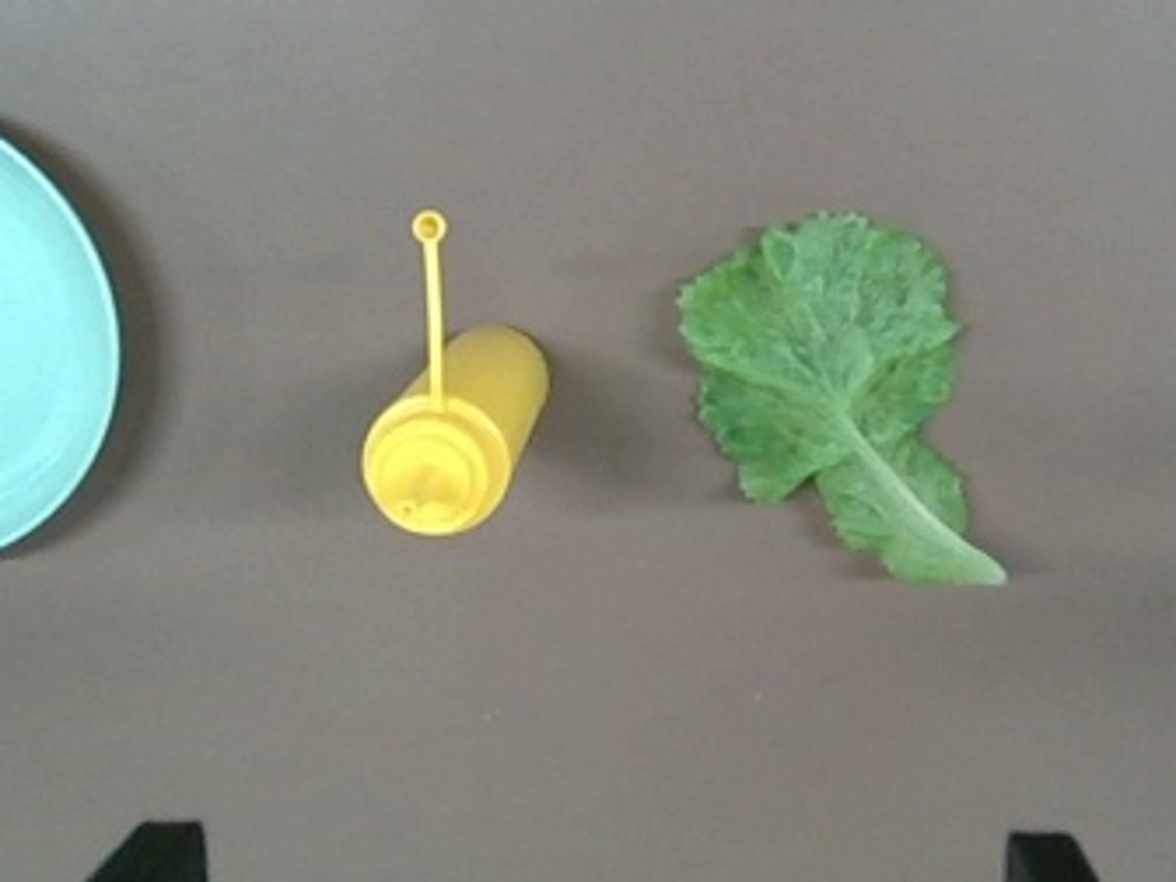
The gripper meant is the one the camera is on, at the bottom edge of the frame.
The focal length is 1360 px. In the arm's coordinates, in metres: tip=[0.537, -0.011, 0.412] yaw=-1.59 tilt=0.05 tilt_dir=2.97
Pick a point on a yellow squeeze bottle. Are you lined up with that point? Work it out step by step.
Yellow squeeze bottle: pixel (446, 442)
Going straight down, the gripper lands at: (680, 349)
Gap right in the image ≈ -0.071 m
Gap up in the image ≈ -0.006 m
Image right, in the arm's axes = (cos(yaw), sin(yaw)) = (cos(-1.59), sin(-1.59)) = (-0.019, -1.000)
Image up, in the arm's axes = (-sin(yaw), cos(yaw)) = (1.000, -0.019)
Move = gap right * image right + gap up * image up = -0.071 * (-0.019, -1.000) + (-0.006) * (1.000, -0.019) = (-0.005, 0.071) m
New position = tip + move = (0.537, -0.011) + (-0.005, 0.071) = (0.532, 0.060) m
Length of the move = sqrt((-0.005)^2 + 0.071^2) = 0.071 m
Lined up (within 0.02 m)? 0.071 >= 0.02, so no
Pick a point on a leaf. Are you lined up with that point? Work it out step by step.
Leaf: pixel (820, 330)
Going straight down, the gripper lands at: (680, 349)
Gap right in the image ≈ 0.057 m
Gap up in the image ≈ 0.009 m
Image right, in the arm's axes = (cos(yaw), sin(yaw)) = (cos(-1.59), sin(-1.59)) = (-0.019, -1.000)
Image up, in the arm's axes = (-sin(yaw), cos(yaw)) = (1.000, -0.019)
Move = gap right * image right + gap up * image up = 0.057 * (-0.019, -1.000) + 0.009 * (1.000, -0.019) = (0.008, -0.057) m
New position = tip + move = (0.537, -0.011) + (0.008, -0.057) = (0.545, -0.068) m
Length of the move = sqrt(0.008^2 + (-0.057)^2) = 0.058 m
Lined up (within 0.02 m)? 0.058 >= 0.02, so no
